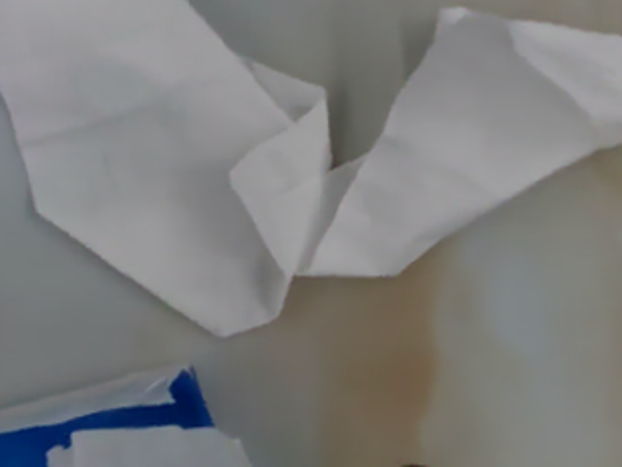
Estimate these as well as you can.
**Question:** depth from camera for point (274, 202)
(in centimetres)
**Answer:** 32.5cm.

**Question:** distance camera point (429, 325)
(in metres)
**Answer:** 0.348m.

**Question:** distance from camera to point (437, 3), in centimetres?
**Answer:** 35.8cm.

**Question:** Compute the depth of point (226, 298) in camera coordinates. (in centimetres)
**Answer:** 33.7cm.

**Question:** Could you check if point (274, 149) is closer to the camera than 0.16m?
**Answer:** No.

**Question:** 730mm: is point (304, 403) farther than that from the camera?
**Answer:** No.

